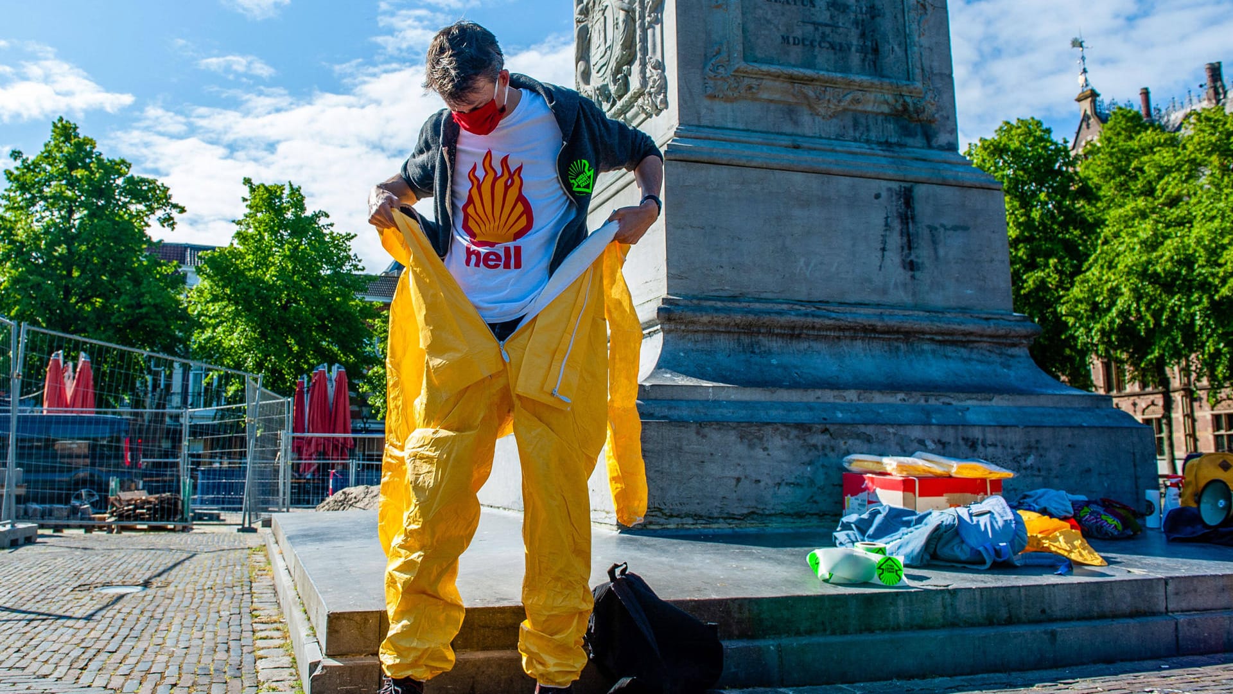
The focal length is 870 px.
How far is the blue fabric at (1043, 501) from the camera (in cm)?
468.8
